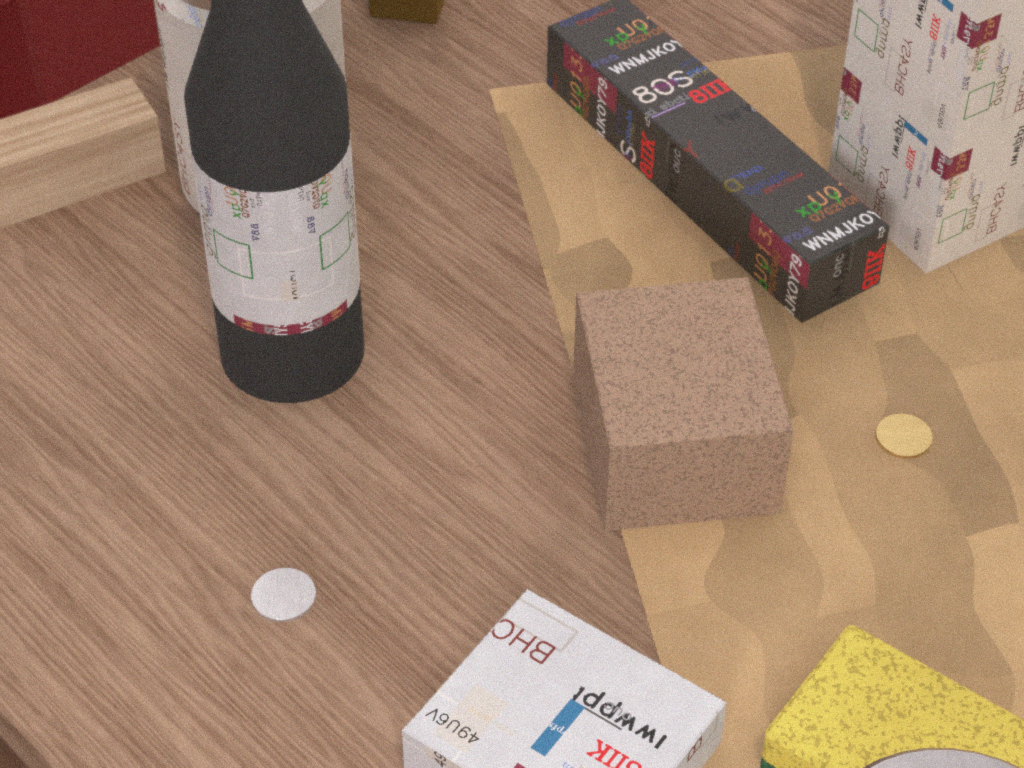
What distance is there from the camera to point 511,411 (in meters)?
0.861

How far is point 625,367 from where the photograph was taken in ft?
2.650

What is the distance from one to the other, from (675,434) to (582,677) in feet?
0.334

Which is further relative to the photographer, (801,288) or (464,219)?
(464,219)

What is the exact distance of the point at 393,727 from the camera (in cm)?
75.7

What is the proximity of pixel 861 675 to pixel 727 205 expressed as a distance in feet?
0.796

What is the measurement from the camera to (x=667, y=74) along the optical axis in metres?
0.951

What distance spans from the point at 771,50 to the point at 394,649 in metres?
0.391

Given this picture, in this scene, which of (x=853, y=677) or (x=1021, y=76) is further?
(x=1021, y=76)

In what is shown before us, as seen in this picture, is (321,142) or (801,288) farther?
(801,288)

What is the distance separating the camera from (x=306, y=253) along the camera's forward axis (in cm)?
80.6

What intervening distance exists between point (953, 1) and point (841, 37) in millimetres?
206

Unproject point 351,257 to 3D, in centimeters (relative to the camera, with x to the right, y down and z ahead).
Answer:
(-6.3, -5.0, 83.1)

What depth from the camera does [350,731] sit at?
2.480ft

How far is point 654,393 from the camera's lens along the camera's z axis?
79.9 centimetres

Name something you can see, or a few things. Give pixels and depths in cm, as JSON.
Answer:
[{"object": "coin", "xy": [283, 595], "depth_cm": 79.4}]

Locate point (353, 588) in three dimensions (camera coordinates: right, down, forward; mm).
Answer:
(-60, 77, 799)

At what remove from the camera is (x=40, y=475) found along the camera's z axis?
83.7cm
